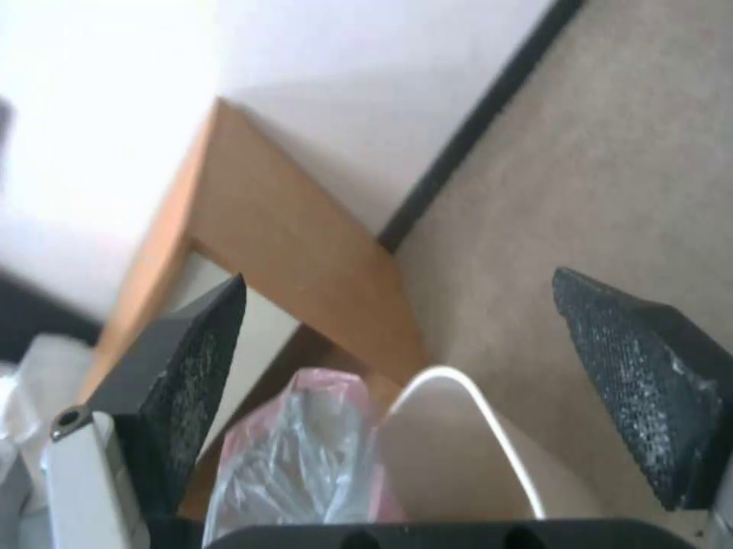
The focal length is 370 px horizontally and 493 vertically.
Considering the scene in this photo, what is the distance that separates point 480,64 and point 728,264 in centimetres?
46.4

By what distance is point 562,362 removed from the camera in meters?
0.507

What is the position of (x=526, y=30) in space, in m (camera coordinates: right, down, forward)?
(0.306, -0.352, 0.699)

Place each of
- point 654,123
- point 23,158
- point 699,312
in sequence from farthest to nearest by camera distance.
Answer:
point 23,158
point 654,123
point 699,312

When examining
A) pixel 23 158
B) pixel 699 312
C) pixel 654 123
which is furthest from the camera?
pixel 23 158

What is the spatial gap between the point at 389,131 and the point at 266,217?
0.322 metres

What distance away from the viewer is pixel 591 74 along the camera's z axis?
622mm

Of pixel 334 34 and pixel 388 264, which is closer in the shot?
pixel 334 34

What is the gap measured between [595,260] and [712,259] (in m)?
0.124

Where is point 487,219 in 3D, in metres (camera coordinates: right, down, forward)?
(0.228, -0.079, 0.695)

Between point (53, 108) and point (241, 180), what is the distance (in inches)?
14.00

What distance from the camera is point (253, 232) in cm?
49.0

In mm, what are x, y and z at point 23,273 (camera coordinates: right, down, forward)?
(-675, -5, 722)

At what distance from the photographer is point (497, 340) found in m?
0.594

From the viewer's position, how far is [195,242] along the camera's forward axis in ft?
1.314

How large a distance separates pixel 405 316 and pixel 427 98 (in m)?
0.325

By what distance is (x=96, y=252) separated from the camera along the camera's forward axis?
734 millimetres

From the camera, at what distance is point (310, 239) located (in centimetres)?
60.0

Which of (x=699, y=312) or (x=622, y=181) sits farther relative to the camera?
(x=622, y=181)

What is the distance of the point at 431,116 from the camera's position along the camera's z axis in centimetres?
74.6

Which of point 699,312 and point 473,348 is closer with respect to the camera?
point 699,312

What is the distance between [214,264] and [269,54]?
0.351 meters

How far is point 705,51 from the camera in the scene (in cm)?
49.7
